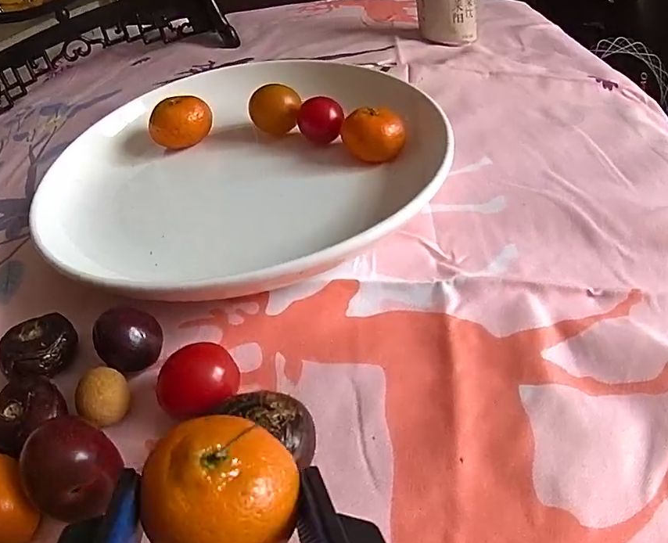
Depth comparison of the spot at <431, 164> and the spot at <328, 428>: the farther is the spot at <431, 164>.
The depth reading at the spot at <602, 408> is 7 in.
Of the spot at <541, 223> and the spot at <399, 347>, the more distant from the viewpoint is the spot at <541, 223>.
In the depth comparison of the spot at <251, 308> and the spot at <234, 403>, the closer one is the spot at <234, 403>.
